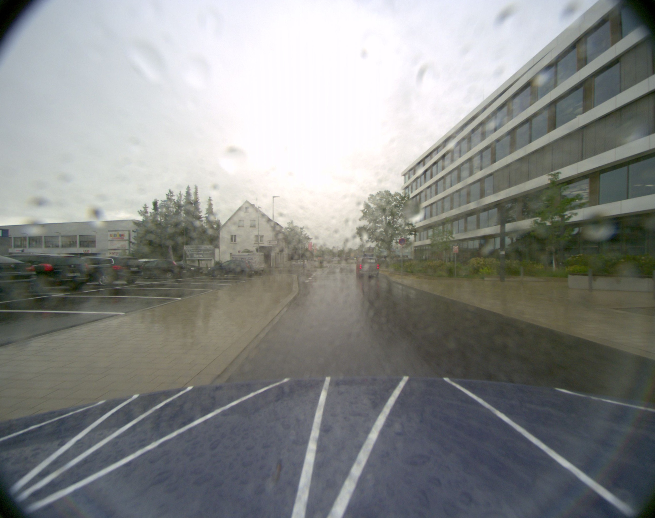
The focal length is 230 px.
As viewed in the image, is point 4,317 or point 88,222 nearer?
point 4,317

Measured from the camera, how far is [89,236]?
56.0m

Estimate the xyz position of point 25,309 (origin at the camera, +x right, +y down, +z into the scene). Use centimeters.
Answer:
(-924, 145, 701)

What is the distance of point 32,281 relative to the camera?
8575mm

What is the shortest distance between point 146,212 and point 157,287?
44789mm

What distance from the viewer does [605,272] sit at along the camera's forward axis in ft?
39.9

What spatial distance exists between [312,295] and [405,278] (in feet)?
35.5

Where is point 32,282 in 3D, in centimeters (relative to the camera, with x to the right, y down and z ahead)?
(-1089, 77, 844)

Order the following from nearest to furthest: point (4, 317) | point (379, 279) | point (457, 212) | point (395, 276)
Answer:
1. point (4, 317)
2. point (379, 279)
3. point (395, 276)
4. point (457, 212)

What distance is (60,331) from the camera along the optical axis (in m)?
5.11

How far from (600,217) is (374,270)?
2003 centimetres

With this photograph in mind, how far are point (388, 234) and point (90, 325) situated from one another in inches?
1561

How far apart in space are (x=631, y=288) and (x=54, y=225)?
96.5m

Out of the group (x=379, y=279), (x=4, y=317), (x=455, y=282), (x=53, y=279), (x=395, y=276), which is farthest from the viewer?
(x=395, y=276)

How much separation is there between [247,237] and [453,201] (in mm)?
37975

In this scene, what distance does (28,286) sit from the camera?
27.4 feet

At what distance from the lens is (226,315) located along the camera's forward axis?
22.8 ft

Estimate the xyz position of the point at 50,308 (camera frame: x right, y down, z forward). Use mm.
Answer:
(-8656, 1459, 7144)

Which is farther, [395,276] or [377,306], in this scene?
[395,276]

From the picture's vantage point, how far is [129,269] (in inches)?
495

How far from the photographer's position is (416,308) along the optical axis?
7.78 m

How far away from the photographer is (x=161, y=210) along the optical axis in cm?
4551

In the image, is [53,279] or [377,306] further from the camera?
[53,279]
